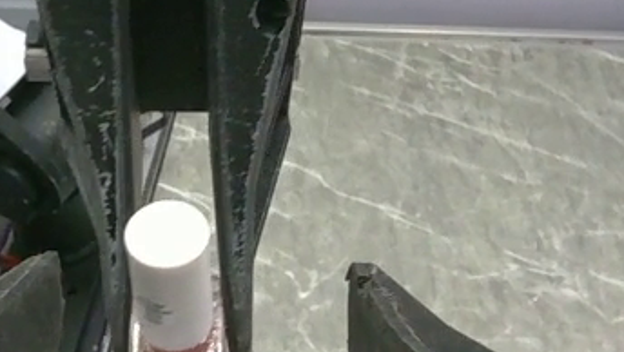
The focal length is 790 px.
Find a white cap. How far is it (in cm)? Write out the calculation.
Position in the image: (167, 236)
Opposite edges: (130, 280), (210, 271)
Size in the image = √((210 - 130)² + (280 - 271)²) = 81 px
Physical size ≈ 1.5 cm
Depth = focal length × physical size / size in the image = 790 × 1.5 / 81 = 14.6 cm
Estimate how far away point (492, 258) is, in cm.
52.9
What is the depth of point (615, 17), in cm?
70.0
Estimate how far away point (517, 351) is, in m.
0.484
